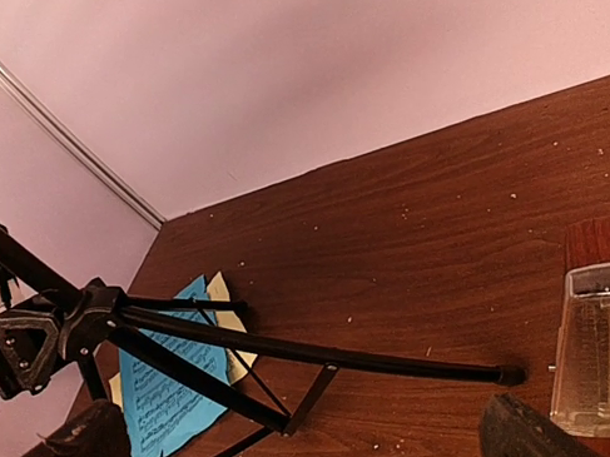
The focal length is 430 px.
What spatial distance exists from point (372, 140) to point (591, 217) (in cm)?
35.9

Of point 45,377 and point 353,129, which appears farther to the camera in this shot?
point 353,129

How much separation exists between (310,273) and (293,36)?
0.319 metres

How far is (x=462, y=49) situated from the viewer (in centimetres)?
47.6

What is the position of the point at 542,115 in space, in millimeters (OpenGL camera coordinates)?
(297, 136, -460)

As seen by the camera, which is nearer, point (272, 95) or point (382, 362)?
point (382, 362)

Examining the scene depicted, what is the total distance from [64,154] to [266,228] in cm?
54.1

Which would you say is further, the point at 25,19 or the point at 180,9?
the point at 25,19

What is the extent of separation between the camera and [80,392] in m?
0.737

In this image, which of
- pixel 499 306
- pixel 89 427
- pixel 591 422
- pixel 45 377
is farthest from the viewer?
pixel 499 306

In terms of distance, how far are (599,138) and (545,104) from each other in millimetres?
104

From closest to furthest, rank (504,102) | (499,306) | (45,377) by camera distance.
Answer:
(45,377)
(499,306)
(504,102)

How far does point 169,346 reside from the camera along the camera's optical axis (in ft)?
2.080

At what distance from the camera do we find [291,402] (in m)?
0.431

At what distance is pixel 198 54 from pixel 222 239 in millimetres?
323

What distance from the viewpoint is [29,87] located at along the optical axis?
770mm

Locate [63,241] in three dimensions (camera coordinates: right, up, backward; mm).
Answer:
(-524, -34, -822)

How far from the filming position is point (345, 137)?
0.645 meters

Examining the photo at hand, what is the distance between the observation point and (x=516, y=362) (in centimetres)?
31.6

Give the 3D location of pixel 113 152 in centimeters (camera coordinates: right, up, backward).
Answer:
(-42.1, 16.4, -85.9)

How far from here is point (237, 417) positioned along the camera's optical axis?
45.9 centimetres

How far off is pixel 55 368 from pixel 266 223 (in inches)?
17.37

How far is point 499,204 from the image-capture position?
0.428 m
